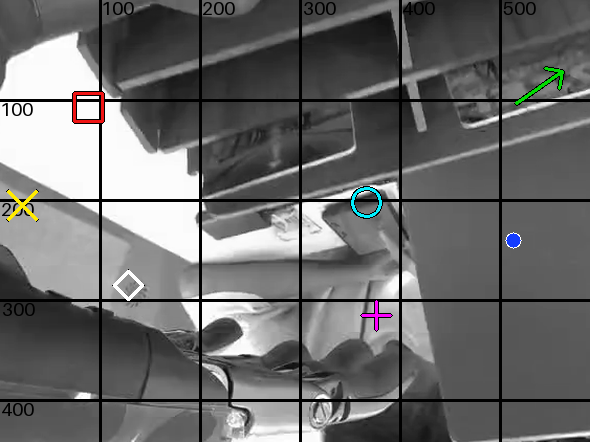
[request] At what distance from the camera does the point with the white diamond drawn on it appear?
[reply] ~149 cm
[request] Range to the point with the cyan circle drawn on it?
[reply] ~49 cm
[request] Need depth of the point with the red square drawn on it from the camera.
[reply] ~33 cm
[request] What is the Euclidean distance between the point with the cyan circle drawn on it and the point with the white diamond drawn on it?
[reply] ~120 cm
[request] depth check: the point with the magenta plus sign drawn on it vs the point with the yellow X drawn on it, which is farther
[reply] the point with the yellow X drawn on it
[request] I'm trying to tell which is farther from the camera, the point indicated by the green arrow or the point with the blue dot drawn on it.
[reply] the point with the blue dot drawn on it
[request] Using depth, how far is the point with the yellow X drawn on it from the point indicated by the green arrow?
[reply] ~211 cm
